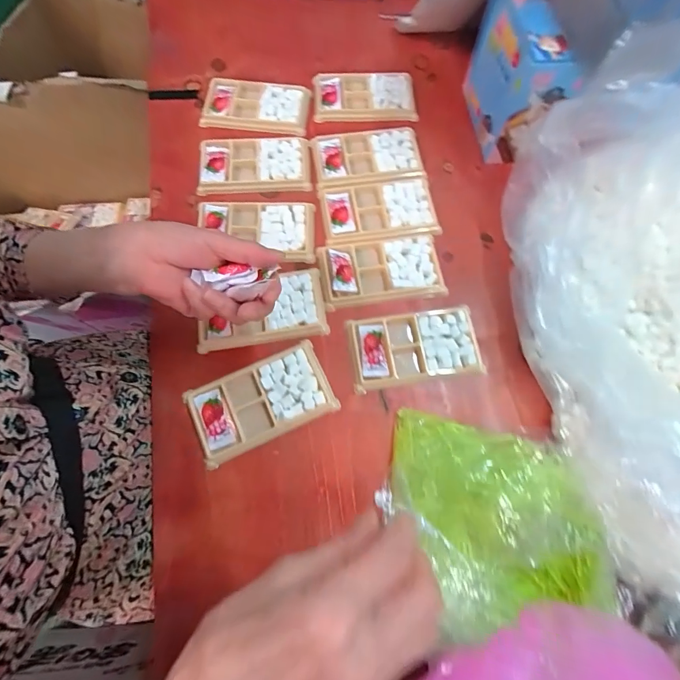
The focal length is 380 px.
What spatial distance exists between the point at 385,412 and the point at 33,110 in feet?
2.813

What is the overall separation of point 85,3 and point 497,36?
1.414 metres

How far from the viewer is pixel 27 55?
1304 millimetres

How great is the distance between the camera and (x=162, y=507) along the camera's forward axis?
353mm

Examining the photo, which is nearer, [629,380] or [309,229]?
[629,380]

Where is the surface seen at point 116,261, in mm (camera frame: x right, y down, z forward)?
(-170, -60, 290)

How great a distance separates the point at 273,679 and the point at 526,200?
0.460 m

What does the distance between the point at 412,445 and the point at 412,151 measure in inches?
14.58

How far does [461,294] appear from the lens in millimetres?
441

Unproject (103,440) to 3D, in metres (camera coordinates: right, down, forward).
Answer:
(-0.216, 0.092, 0.350)

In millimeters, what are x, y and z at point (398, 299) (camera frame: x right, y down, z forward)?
(65, -45, 428)

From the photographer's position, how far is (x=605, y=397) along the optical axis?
1.173 ft

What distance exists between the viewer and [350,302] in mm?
422

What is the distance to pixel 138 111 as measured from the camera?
0.655m

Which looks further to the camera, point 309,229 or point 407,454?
point 309,229

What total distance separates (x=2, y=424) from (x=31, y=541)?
80 millimetres

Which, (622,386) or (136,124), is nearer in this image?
(622,386)

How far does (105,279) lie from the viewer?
0.297 metres

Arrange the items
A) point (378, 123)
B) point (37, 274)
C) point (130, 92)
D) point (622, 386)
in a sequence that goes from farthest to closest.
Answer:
point (130, 92), point (378, 123), point (622, 386), point (37, 274)

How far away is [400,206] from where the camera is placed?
1.510 feet

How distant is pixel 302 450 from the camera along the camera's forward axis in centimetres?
37.4

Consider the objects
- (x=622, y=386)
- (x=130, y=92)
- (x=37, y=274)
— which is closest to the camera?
(x=37, y=274)

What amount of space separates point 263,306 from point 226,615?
7.79 inches
